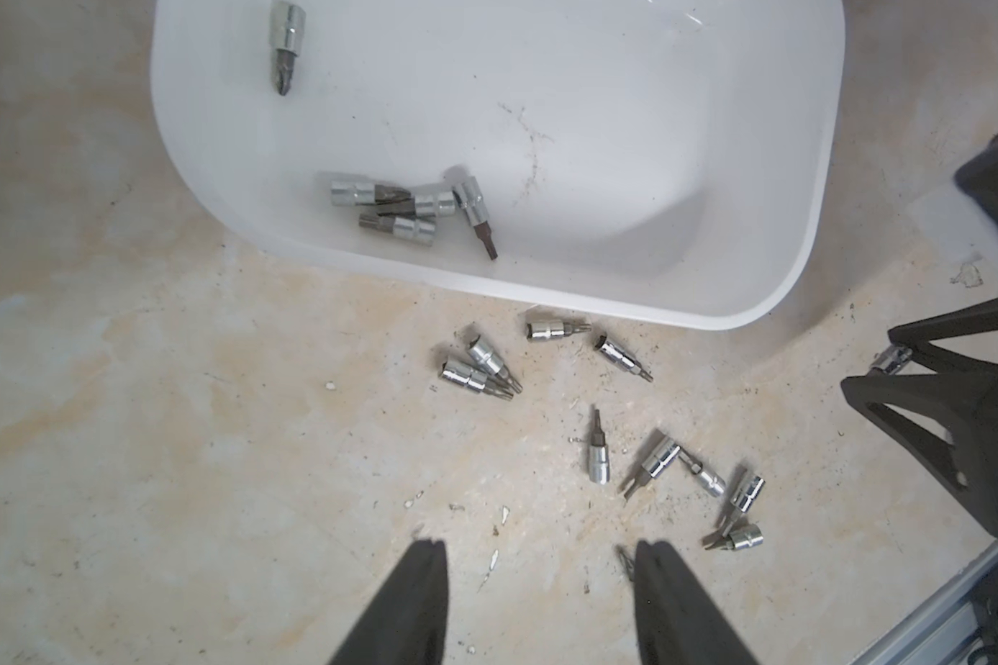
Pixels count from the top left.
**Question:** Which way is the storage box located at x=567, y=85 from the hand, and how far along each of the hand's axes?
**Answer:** 0.9 inches to the right; 2.2 inches up; 7.4 inches forward.

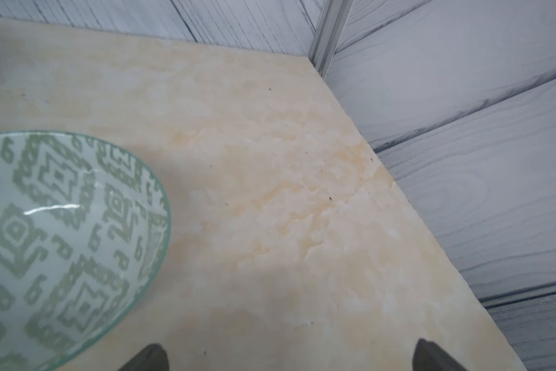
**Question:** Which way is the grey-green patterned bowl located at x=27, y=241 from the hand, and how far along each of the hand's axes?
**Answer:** 5.7 inches to the left; 0.2 inches up; 2.1 inches forward.

